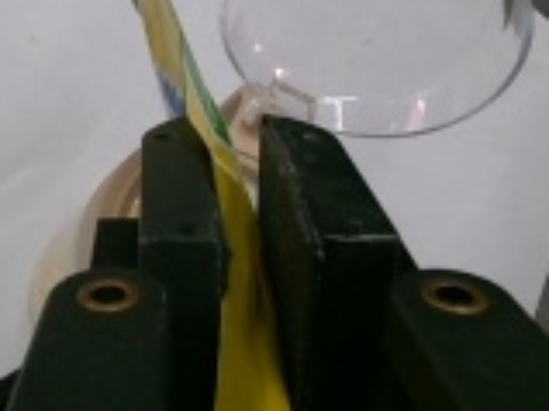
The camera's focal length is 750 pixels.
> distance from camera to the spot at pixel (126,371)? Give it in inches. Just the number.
2.5
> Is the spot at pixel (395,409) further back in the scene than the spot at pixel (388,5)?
no
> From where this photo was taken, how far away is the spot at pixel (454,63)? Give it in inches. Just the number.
8.3
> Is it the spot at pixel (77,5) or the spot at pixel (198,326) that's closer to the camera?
spot at pixel (198,326)
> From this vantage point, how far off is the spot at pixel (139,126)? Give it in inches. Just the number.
12.9
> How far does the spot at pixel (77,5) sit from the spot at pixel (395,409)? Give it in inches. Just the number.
11.5
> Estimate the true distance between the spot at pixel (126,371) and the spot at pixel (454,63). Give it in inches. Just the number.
6.6
